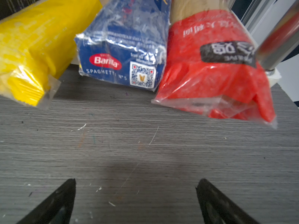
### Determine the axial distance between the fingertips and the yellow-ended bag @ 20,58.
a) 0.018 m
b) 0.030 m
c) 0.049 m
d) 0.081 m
b)

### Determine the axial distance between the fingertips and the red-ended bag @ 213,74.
0.016 m

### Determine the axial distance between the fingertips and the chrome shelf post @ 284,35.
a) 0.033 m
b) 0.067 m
b)

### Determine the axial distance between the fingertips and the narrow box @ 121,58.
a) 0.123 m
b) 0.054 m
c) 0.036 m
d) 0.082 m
c)

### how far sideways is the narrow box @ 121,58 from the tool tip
Left: 0.010 m

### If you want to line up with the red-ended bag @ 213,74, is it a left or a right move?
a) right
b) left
a)

